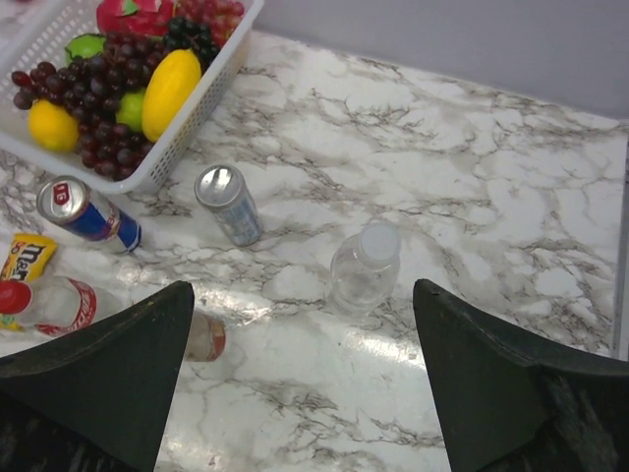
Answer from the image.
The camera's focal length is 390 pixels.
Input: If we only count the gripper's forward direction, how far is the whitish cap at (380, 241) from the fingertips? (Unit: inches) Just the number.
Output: 3.7
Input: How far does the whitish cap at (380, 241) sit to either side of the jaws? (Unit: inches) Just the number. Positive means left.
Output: -2.1
